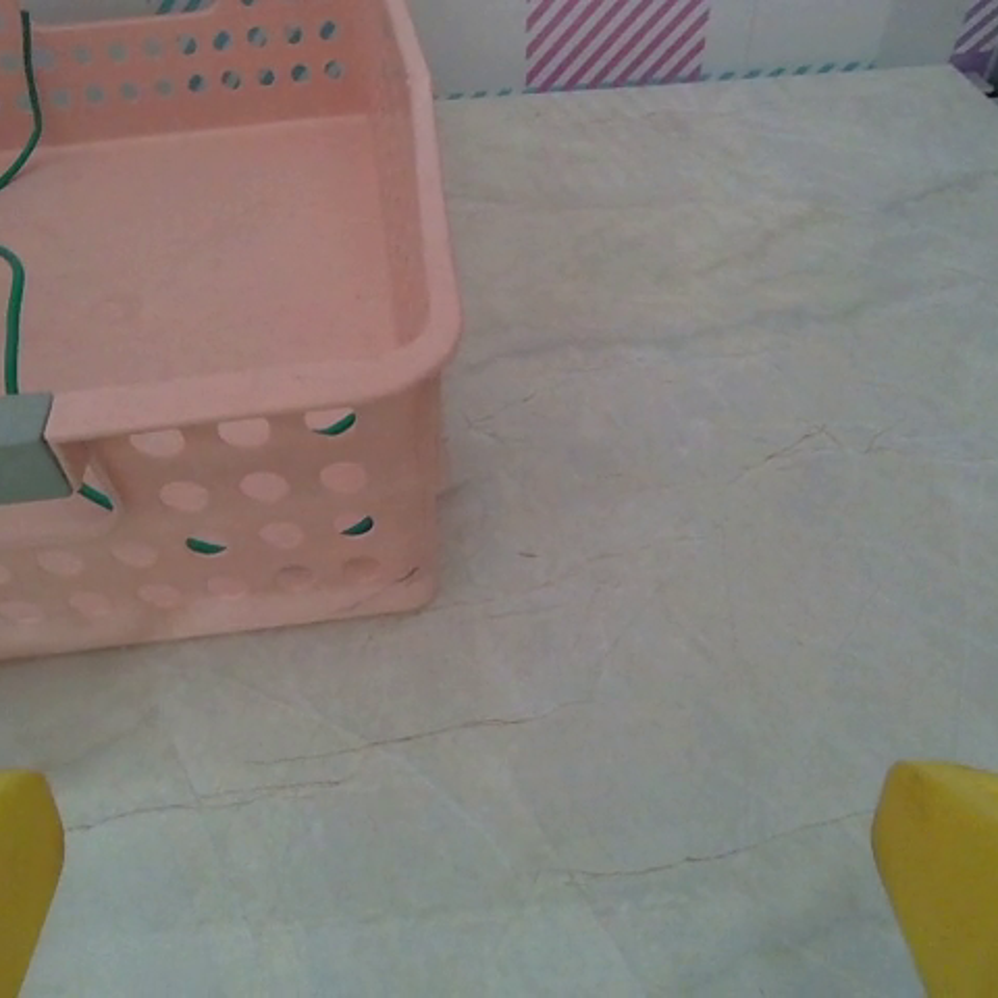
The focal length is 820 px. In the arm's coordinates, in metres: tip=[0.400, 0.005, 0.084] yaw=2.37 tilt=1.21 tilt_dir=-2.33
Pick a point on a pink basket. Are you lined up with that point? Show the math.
Pink basket: at (423, 231)
Spot straight below the gripper: (480, 970)
Offset right in the picture ≈ -0.006 m
Offset up in the picture ≈ 0.103 m
Picture right, in the arm's axes = (cos(yaw), sin(yaw)) = (cos(2.37), sin(2.37)) = (-0.717, 0.697)
Picture up, in the arm's axes = (-sin(yaw), cos(yaw)) = (-0.697, -0.717)
Move = offset right × picture right + offset up × picture up = -0.006 × (-0.717, 0.697) + 0.103 × (-0.697, -0.717) = (-0.067, -0.078) m
Target = tip + move = (0.400, 0.005) + (-0.067, -0.078) = (0.333, -0.073) m
Length of the move = √((-0.067)² + (-0.078)²) = 0.103 m
Lined up (within 0.02 m)? 0.103 ≥ 0.02, so no
